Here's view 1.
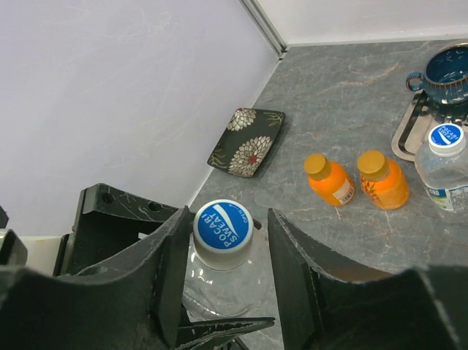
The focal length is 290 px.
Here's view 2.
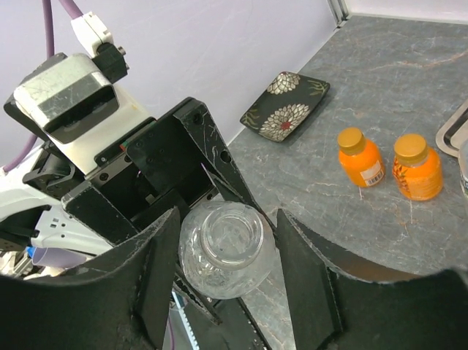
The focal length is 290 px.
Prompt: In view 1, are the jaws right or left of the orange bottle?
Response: left

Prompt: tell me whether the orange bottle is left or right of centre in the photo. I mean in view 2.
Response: right

